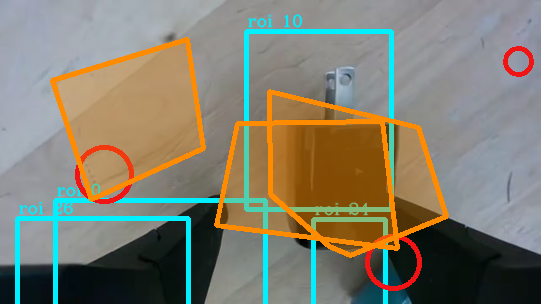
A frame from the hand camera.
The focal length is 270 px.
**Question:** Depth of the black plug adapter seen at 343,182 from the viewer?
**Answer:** 8.3 cm

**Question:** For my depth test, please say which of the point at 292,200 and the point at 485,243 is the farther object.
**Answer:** the point at 292,200

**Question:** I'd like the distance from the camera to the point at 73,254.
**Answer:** 10.9 cm

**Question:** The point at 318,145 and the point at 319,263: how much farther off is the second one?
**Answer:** 4.0 cm

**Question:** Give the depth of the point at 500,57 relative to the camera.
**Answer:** 11.6 cm

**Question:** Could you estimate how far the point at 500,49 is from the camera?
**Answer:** 11.5 cm

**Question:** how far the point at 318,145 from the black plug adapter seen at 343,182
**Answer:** 1.4 cm

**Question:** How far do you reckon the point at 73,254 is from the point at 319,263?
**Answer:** 10.2 cm

